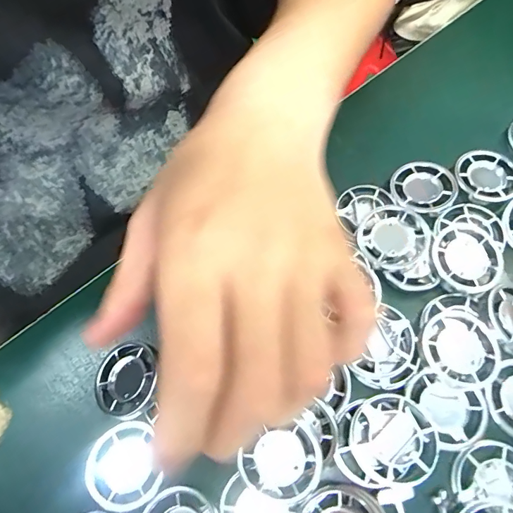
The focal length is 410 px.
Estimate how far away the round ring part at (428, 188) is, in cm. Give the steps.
Edges: (389, 188), (458, 188)
True size ≈ 4.3 cm
Size in the image = 458 − 389 = 69 px
Depth = focal length × true size ÷ size in the image = 410 × 4.3 ÷ 69 = 25.6 cm
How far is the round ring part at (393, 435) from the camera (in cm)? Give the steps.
Edges: (335, 452), (439, 452)
True size ≈ 4.9 cm
Size in the image = 439 − 335 = 104 px
Depth = focal length × true size ÷ size in the image = 410 × 4.9 ÷ 104 = 19.3 cm
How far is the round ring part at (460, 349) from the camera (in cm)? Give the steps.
Edges: (420, 349), (500, 350)
True size ≈ 4.1 cm
Size in the image = √((500 − 420)² + (350 − 349)²) = 80 px
Depth = focal length × true size ÷ size in the image = 410 × 4.1 ÷ 80 = 21.0 cm
